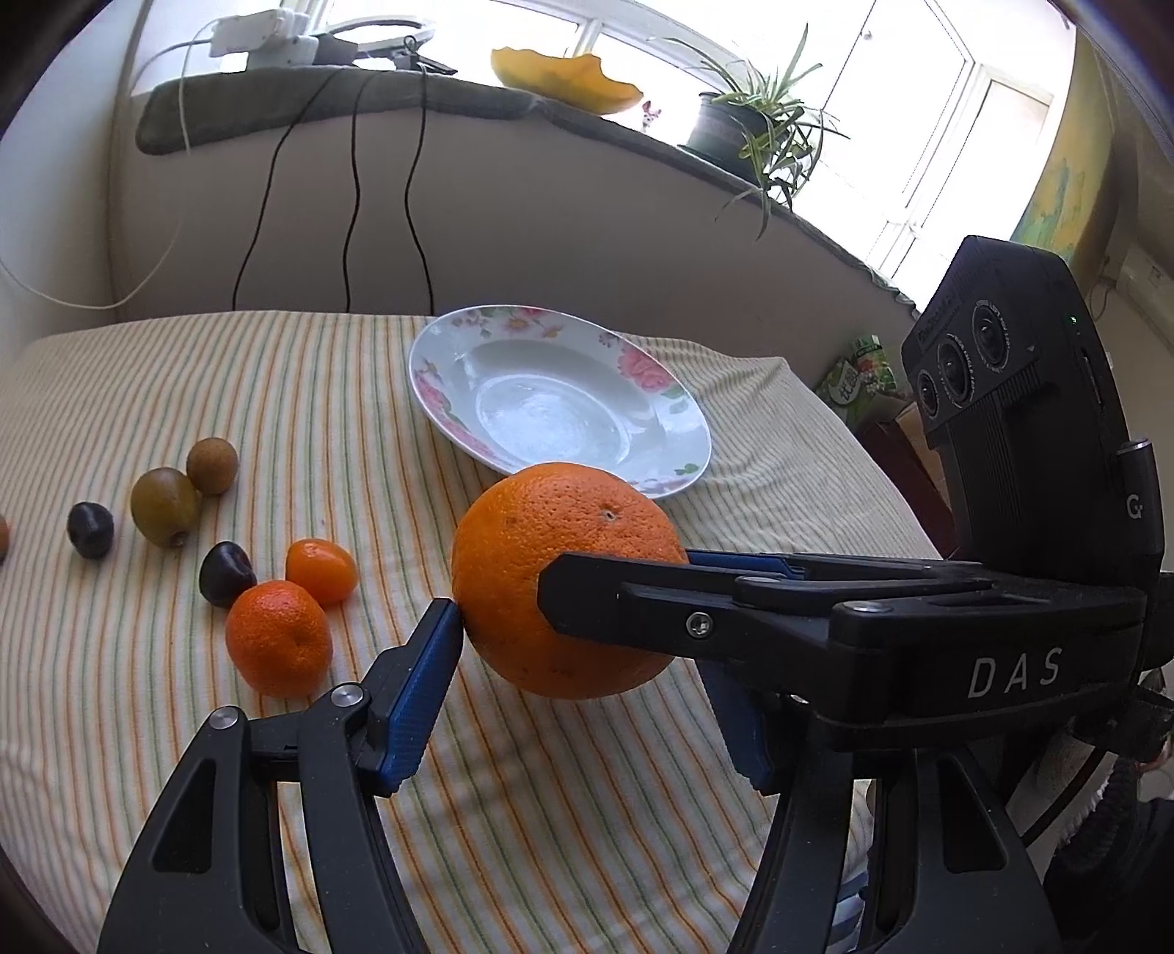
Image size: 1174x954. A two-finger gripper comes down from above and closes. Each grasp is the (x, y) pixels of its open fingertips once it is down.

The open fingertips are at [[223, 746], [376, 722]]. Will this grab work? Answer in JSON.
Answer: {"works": false, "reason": "misses"}

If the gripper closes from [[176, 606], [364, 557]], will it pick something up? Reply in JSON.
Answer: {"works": false, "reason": "slips"}

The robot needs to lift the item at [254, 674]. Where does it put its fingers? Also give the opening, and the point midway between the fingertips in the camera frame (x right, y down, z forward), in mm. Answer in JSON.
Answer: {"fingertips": [[220, 693], [357, 617]], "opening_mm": 59, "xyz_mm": [-96, 55, 119]}

